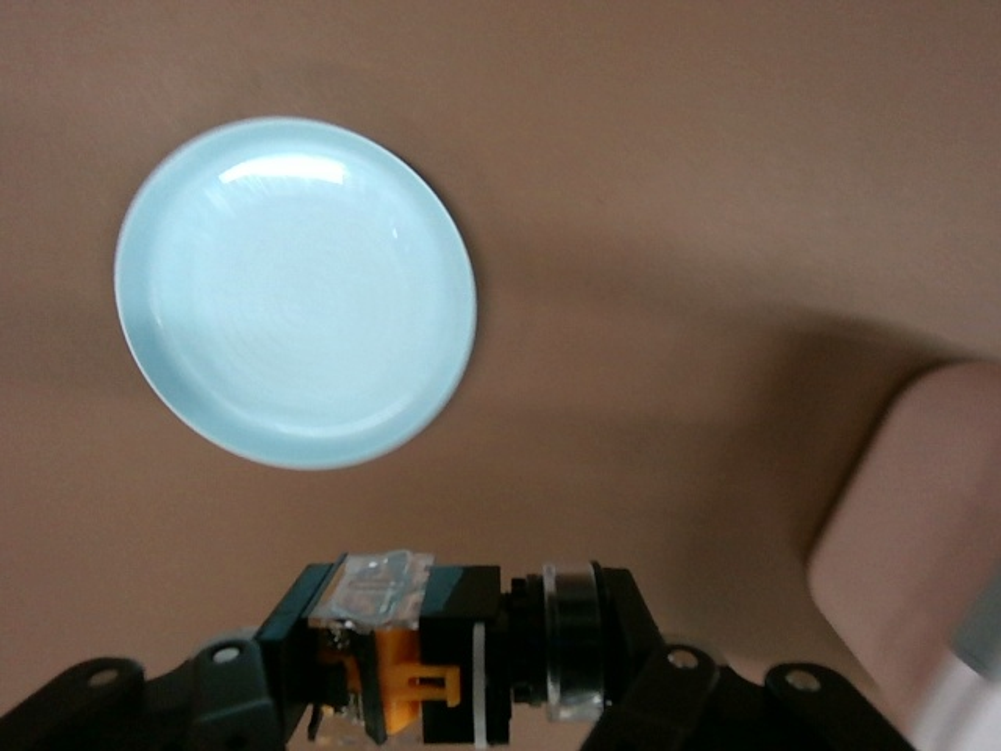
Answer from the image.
the light blue plate width across (m) = 0.186
the light blue plate camera range (m) = 0.332
